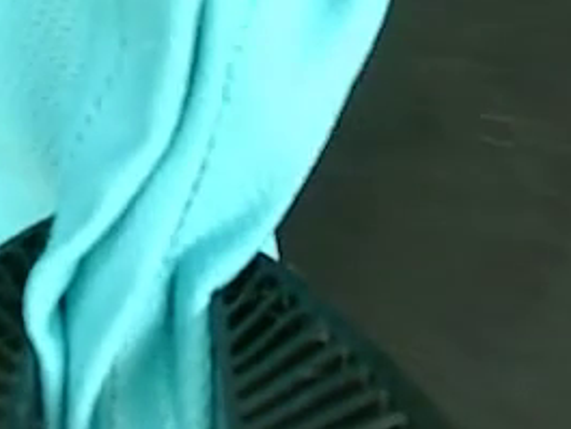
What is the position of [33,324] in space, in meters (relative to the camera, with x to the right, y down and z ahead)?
(-0.028, 0.012, 0.108)

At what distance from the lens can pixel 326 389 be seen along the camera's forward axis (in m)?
0.102

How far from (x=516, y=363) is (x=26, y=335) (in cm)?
10.4

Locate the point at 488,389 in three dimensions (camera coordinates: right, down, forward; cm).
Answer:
(3.5, 3.0, 18.6)

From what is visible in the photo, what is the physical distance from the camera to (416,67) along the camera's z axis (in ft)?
0.531

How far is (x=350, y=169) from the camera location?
168 millimetres

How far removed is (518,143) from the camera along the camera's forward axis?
0.551ft

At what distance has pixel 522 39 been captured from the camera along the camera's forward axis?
161mm

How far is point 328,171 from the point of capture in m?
0.168

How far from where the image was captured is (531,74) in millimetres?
163

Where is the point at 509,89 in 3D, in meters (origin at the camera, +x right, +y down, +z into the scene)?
(0.036, -0.021, 0.164)

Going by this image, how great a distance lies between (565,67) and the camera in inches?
6.43

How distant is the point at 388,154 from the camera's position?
168 mm
